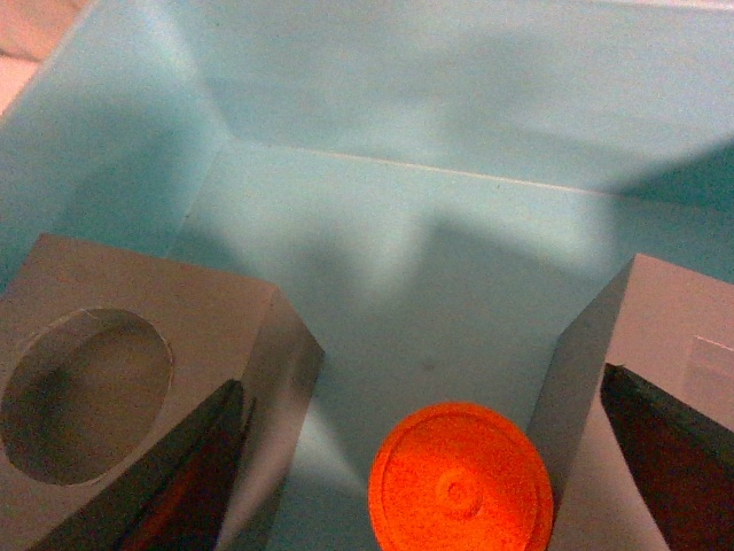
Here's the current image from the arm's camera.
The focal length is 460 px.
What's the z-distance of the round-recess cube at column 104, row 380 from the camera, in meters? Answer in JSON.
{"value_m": 0.138}
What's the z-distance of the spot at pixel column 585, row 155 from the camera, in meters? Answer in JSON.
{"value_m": 0.206}
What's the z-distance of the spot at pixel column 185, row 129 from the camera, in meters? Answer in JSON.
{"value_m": 0.234}
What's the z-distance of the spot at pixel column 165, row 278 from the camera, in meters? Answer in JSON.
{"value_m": 0.142}
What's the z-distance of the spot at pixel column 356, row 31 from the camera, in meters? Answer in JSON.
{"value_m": 0.183}
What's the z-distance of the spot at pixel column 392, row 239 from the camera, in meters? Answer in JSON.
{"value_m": 0.227}
